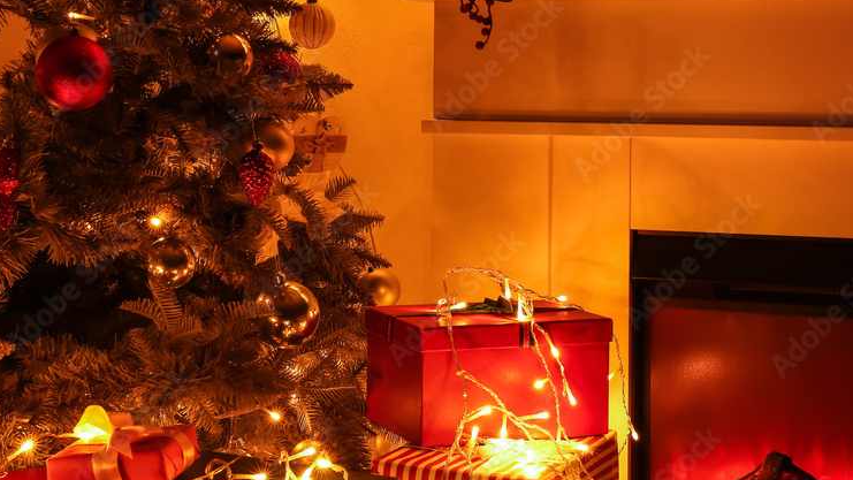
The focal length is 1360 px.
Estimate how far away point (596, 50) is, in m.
1.762
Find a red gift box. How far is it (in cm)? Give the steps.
Location: (493, 360)
Edge pixels: (368, 372), (608, 370)
Size in pixels = sqrt((608 - 368)^2 + (372 - 370)^2) = 240 px
Physical size ≈ 28.6 cm
Depth = focal length * physical size / size in pixels = 1360 * 28.6 / 240 = 162.1 cm
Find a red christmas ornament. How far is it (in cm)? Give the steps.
Location: (4, 185)
Edge pixels: (0, 227), (8, 145)
Size in pixels = sqrt((8 - 0)^2 + (227 - 145)^2) = 82 px
Physical size ≈ 8.4 cm
Depth = focal length * physical size / size in pixels = 1360 * 8.4 / 82 = 139.3 cm
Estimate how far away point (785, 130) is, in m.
1.701
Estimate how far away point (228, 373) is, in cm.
156.7
